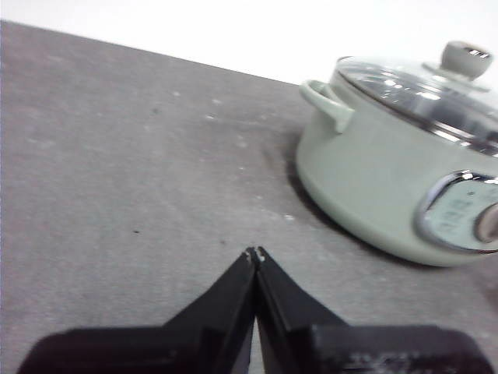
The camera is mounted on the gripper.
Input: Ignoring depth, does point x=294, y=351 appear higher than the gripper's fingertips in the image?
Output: No.
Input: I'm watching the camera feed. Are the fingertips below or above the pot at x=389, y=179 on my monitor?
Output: In the camera image, the fingertips are below the pot at x=389, y=179.
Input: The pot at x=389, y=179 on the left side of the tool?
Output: No.
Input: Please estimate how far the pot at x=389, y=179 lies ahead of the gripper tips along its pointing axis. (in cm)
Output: Still 18.3 centimeters.
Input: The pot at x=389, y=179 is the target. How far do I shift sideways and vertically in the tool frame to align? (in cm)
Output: It's 12.0 centimeters to the right and 3.2 centimeters down in the gripper's frame.
